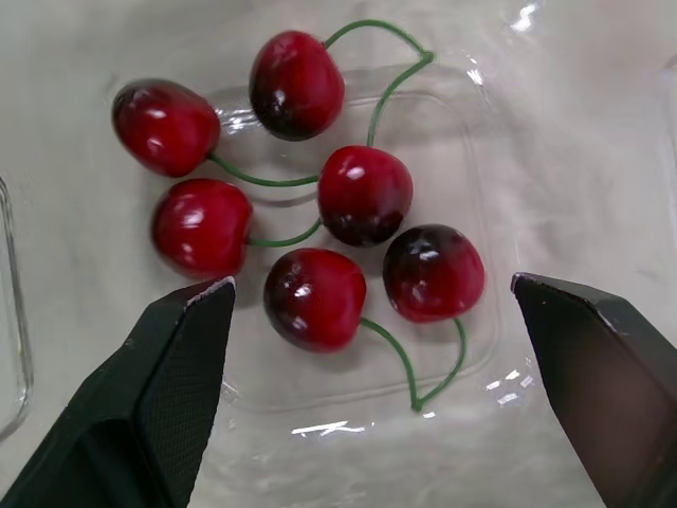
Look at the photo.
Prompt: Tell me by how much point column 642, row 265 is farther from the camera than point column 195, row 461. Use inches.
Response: 2.7 in.

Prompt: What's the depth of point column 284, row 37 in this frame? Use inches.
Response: 4.7 in.

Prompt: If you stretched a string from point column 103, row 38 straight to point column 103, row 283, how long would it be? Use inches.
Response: 3.3 in.

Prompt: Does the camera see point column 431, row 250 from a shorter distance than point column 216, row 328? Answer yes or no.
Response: No.

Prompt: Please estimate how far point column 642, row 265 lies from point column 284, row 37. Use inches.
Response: 5.5 in.

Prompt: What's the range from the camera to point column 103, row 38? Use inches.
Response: 5.6 in.

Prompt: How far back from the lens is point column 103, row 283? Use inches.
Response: 5.5 in.

